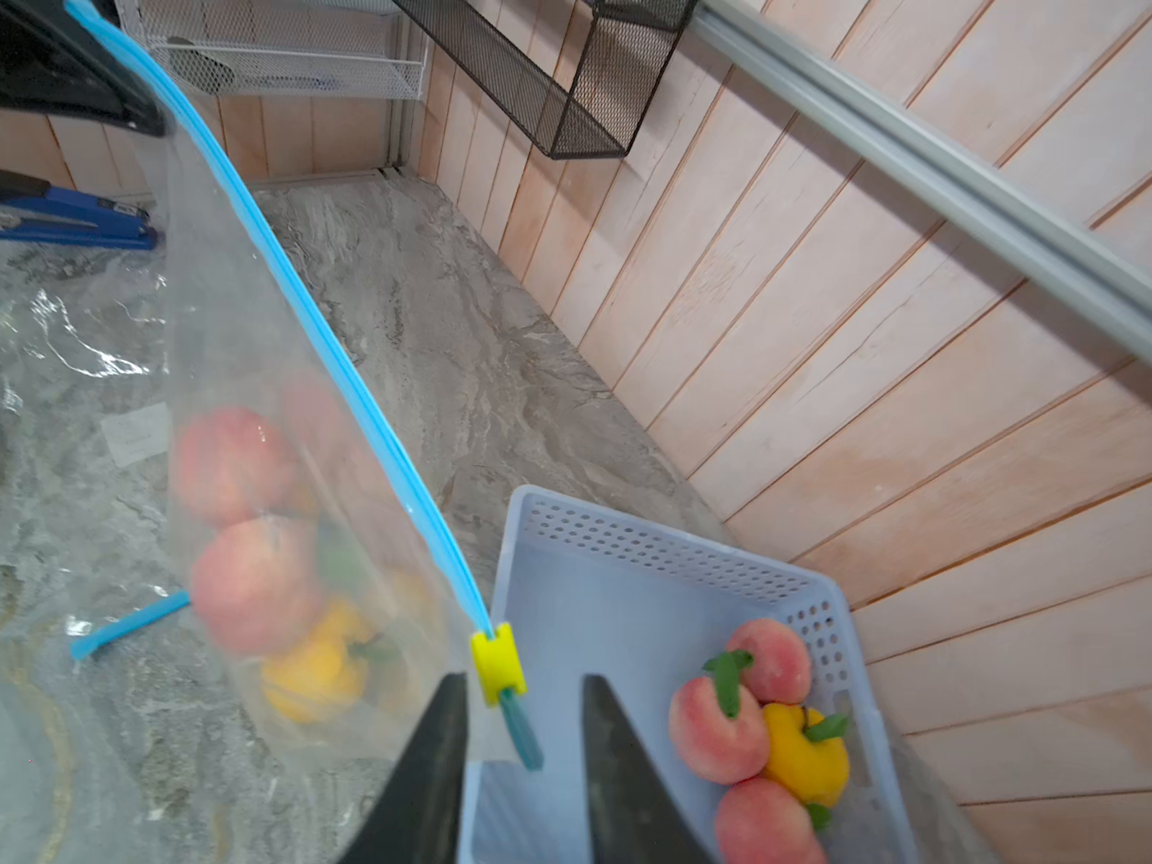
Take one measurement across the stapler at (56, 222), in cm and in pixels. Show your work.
Physical size ≈ 5.7 cm
Opposite edges: (53, 243), (63, 188)
Apparent size = √((63 - 53)² + (243 - 188)²) = 56 px
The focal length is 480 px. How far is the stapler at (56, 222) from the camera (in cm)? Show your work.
Depth = focal length · physical size / apparent size = 480 · 5.7 / 56 = 48.9 cm
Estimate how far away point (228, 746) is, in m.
0.340
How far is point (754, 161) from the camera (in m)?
0.449
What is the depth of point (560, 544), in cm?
48.2
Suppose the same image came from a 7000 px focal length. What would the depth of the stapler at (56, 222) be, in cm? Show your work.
Depth = focal length · physical size / apparent size = 7000 · 5.7 / 56 = 712.5 cm
